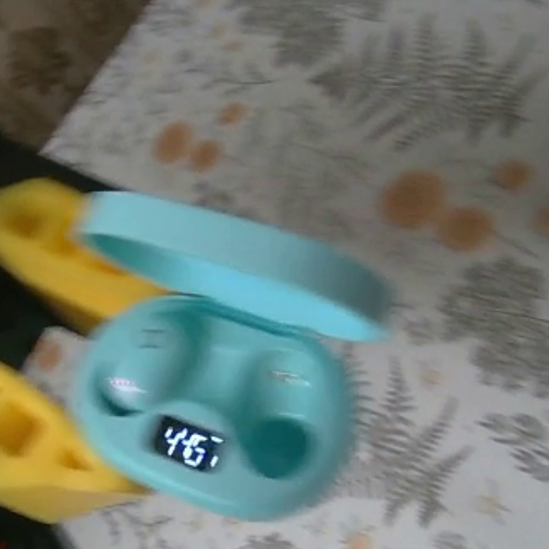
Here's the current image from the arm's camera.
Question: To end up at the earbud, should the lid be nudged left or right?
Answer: left

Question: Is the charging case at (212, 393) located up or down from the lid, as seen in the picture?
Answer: down

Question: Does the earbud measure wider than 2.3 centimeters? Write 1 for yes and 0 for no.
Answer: 0

